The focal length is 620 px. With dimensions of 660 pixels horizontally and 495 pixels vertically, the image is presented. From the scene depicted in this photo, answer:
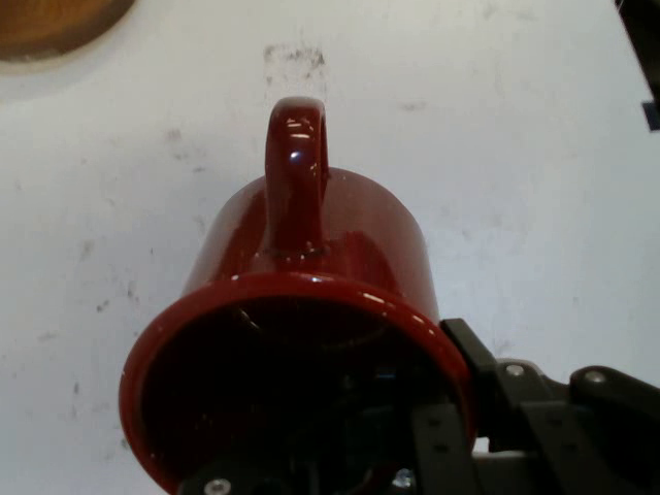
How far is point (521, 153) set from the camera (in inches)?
12.76

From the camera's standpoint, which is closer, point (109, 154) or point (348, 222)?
point (348, 222)

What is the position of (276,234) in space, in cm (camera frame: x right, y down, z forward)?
(-1.2, -0.3, 13.9)

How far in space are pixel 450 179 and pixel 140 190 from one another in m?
0.162

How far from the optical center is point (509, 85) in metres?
0.337

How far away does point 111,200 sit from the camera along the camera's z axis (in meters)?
0.330

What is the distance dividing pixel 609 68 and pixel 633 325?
0.456 feet

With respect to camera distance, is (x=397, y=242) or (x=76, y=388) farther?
(x=76, y=388)

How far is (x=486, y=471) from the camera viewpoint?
106 millimetres

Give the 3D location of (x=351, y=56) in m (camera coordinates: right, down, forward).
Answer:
(0.011, -0.106, 0.347)

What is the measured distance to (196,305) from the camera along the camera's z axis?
136 mm

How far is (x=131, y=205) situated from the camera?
0.328 metres

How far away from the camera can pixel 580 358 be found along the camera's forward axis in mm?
291

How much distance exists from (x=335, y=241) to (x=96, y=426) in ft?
0.667

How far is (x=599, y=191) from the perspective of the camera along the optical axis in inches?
12.41

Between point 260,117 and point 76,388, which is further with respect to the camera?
point 260,117

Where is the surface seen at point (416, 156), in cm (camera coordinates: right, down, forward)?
(4.5, -4.8, 32.7)

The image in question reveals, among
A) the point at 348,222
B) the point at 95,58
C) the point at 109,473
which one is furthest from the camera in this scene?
the point at 95,58

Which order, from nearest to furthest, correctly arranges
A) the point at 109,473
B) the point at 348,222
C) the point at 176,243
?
the point at 348,222
the point at 109,473
the point at 176,243

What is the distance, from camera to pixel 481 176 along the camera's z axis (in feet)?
1.054

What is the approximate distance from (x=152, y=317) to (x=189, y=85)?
13.1 cm

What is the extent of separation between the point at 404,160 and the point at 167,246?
130mm

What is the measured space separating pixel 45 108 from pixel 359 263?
279mm
